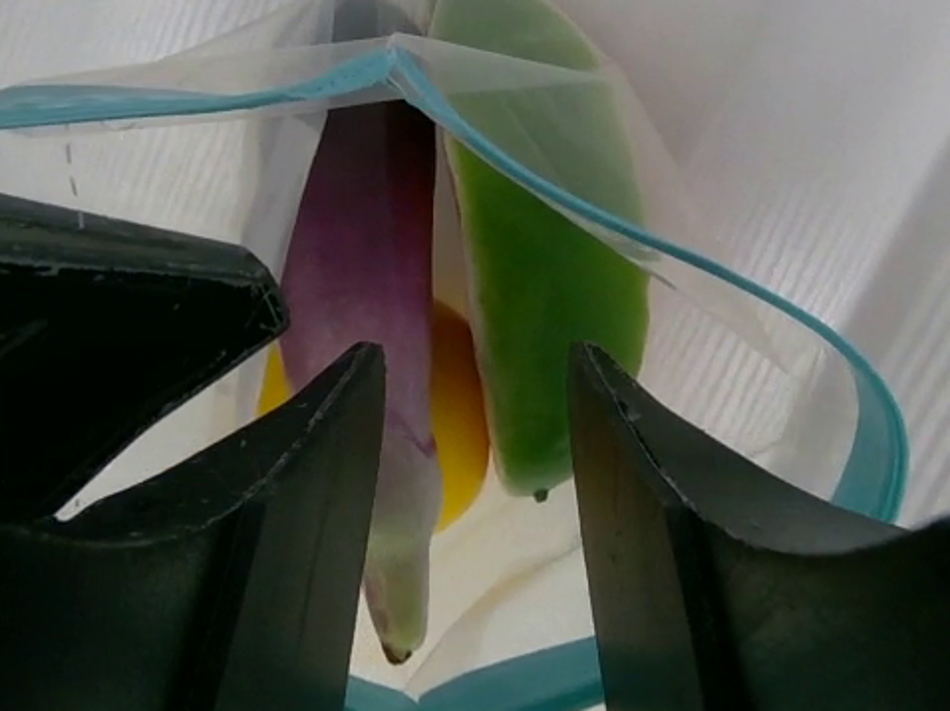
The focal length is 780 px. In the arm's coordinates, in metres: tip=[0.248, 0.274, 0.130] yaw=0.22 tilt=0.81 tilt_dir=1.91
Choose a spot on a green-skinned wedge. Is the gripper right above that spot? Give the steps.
Green-skinned wedge: at (533, 267)
Where the gripper would land: (492, 326)
Offset right in the image ≈ 0.009 m
Offset up in the image ≈ 0.014 m
Image right, in the arm's axes = (cos(yaw), sin(yaw)) = (cos(0.22), sin(0.22)) = (0.976, 0.218)
Image up, in the arm's axes = (-sin(yaw), cos(yaw)) = (-0.218, 0.976)
Move = offset right × image right + offset up × image up = 0.009 × (0.976, 0.218) + 0.014 × (-0.218, 0.976) = (0.006, 0.016) m
New position = tip + move = (0.248, 0.274) + (0.006, 0.016) = (0.254, 0.290) m
Distance to move = √(0.006² + 0.016²) = 0.017 m
Lined up (within 0.02 m)? 0.017 < 0.02, so yes
